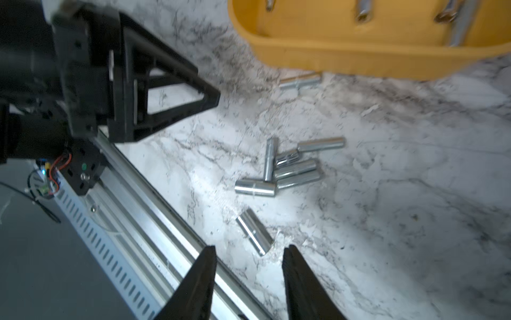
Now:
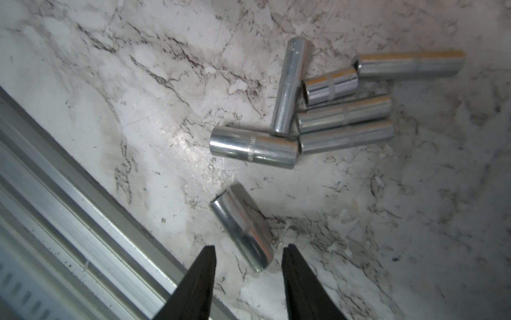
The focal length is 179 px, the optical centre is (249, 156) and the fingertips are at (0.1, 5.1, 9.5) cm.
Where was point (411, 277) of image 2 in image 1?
[354, 259]
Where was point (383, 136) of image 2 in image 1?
[314, 178]
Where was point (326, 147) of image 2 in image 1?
[289, 185]
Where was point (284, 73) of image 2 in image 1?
[266, 153]
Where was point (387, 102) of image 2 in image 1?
[313, 162]
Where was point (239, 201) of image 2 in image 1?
[251, 218]
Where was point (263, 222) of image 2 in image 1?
[265, 230]
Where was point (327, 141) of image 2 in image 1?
[289, 183]
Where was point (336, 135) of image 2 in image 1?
[292, 179]
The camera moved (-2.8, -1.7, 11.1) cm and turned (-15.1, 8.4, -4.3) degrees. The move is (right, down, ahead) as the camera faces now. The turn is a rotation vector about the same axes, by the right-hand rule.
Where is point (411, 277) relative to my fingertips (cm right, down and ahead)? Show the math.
Match in image 1: (354, 259)
Lens distortion: small
With the camera's turn undone = (354, 259) rotated by (15.1, -8.4, 4.3) degrees = (308, 204)
Parallax in x = 308 - 411 = -103 px
Pixels from centre = 308 - 249 = 59 px
Depth = (focal length · move right - pixels from centre · move ahead) / parallax = (179 · (-2.8) - 59 · 11.1) / (-103) = (-501.2 - 654.9) / (-103) = -1156.1 / (-103) = 11.2 cm
Right of the camera ≈ 10.1 cm
Down from the camera ≈ 7.1 cm
From the fingertips = (right, down, depth) - fingertips = (10.1, 7.1, 11.2) - (0.1, 5.1, 9.5) = (10.0, 2.0, 1.7) cm
Between the fingers? no
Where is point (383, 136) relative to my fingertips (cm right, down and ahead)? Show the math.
Match in image 1: (314, 178)
Lens distortion: small
With the camera's turn undone = (314, 178) rotated by (15.1, -8.4, 4.3) degrees = (285, 134)
Parallax in x = 285 - 383 = -98 px
Pixels from centre = 285 - 249 = 36 px
Depth = (focal length · move right - pixels from centre · move ahead) / parallax = (179 · (-2.8) - 36 · 11.1) / (-98) = (-501.2 - 399.6) / (-98) = -900.8 / (-98) = 9.2 cm
Right of the camera = (x - centre x) · depth / focal length = (383 - 249) · 9.2 / 179 = 6.9 cm
Down from the camera = (y - centre y) · depth / focal length = (136 - 156) · 9.2 / 179 = -1.0 cm
From the fingertips = (right, down, depth) - fingertips = (6.9, -1.0, 9.2) - (0.1, 5.1, 9.5) = (6.8, -6.1, -0.3) cm
Between the fingers? no
